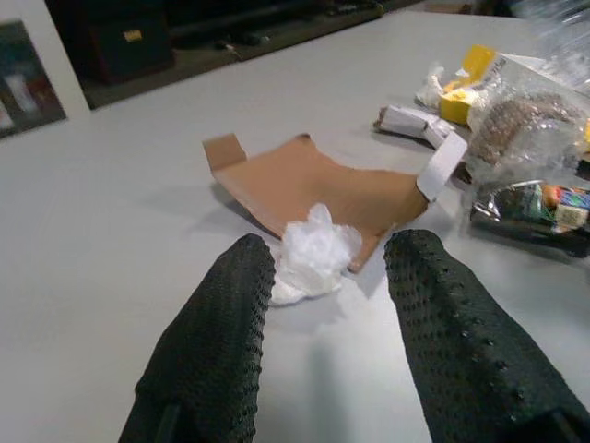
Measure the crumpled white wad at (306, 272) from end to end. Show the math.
Actual size ~ 6.6 cm
Edges: (293, 304), (331, 217)
Size in pixels = sqrt((331 - 293)**2 + (304 - 217)**2) = 95 px
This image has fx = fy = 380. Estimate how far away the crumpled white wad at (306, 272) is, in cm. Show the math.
Depth = focal length * actual size / size in pixels = 380 * 6.6 / 95 = 26.4 cm
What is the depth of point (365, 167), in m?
0.39
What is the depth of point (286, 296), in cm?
24.1
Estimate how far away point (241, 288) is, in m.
0.07
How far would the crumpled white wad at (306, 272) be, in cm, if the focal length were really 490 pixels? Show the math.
Depth = focal length * actual size / size in pixels = 490 * 6.6 / 95 = 34.0 cm
